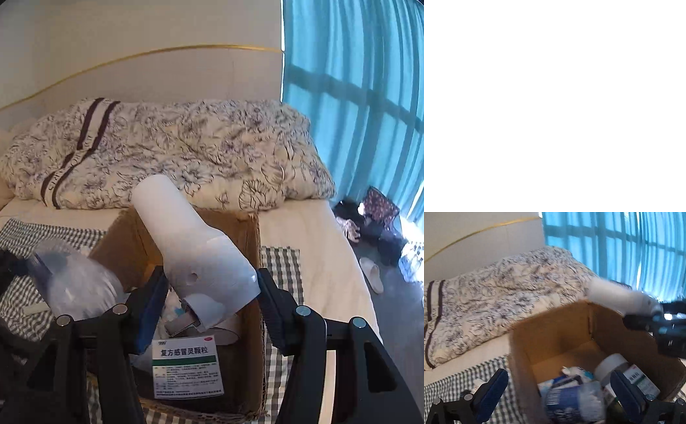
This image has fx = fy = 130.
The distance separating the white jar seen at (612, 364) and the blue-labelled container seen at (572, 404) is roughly 12.4 cm.
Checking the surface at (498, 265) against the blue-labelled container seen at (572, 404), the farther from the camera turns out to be the surface at (498, 265).
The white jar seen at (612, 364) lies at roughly 22.2 cm from the camera.
